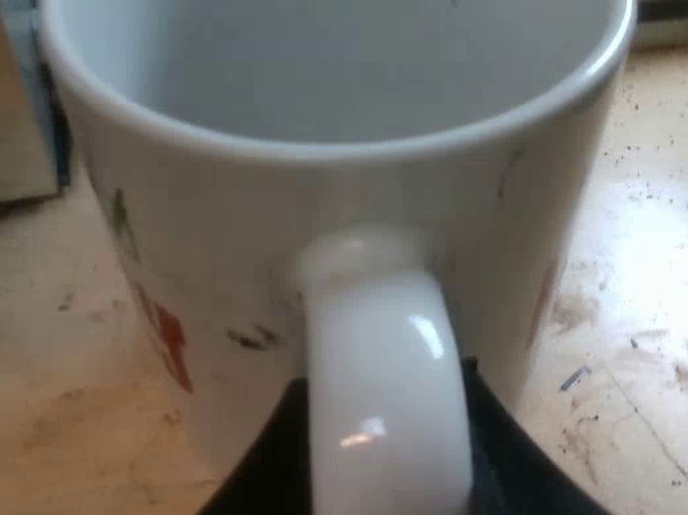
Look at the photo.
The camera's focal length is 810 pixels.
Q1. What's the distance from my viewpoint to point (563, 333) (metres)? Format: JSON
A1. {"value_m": 0.199}

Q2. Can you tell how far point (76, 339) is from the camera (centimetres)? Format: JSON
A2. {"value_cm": 19.2}

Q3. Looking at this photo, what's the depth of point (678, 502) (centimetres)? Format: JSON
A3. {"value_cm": 16.9}

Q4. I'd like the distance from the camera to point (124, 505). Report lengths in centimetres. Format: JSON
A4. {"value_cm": 16.5}

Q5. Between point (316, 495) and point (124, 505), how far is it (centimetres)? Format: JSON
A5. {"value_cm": 9.5}

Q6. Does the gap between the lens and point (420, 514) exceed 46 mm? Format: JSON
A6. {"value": true}

